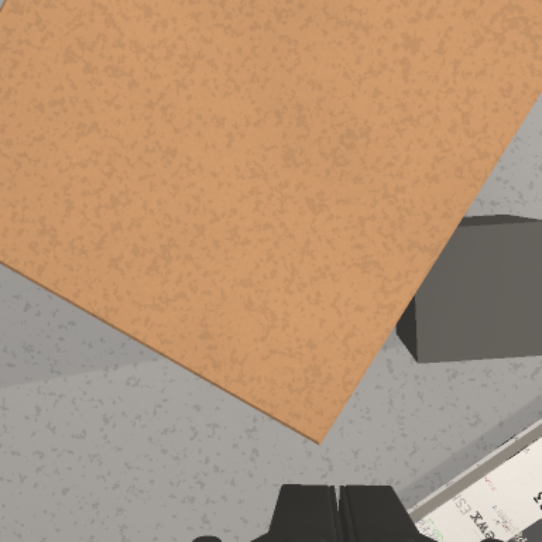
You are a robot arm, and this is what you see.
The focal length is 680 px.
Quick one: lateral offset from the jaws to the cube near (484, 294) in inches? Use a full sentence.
The side offset from the fingertips to the cube near (484, 294) works out to 1.8 in to the right.
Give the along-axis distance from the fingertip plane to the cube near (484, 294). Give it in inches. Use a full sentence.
Depth-wise, along the approach, the cube near (484, 294) lies in front of the fingers by 2.4 in.
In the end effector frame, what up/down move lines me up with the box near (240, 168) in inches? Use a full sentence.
For the arm to point straight at the box near (240, 168), its up/down shift in the gripper's own frame is 2.7 in up.
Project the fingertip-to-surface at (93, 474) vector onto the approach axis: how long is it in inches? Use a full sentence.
The approach-axis offset between the TCP and the surface at (93, 474) is 3.9 in.
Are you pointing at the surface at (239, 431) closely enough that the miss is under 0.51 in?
No.
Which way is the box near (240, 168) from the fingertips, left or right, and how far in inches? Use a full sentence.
The lateral shift required before the jaws line up with the box near (240, 168) is 0.7 in to the left.
